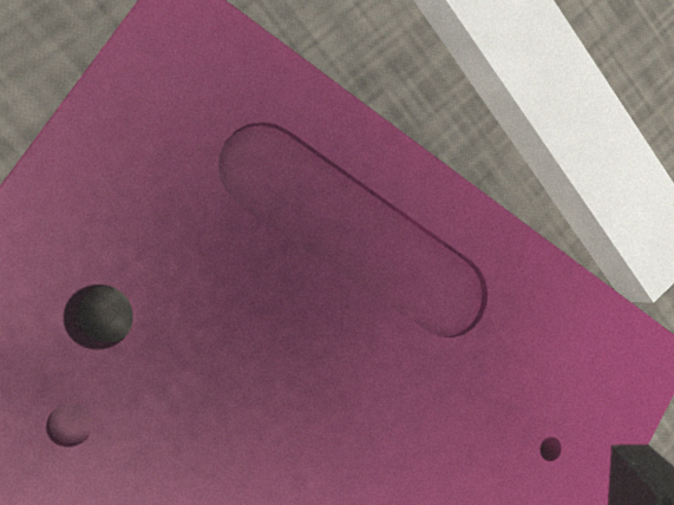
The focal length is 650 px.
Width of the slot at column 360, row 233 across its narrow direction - 0.9 inches
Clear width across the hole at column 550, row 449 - 0.3 inches
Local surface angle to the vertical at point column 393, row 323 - 90 deg
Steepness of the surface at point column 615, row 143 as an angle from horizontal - 0 deg
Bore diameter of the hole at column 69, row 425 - 0.4 inches
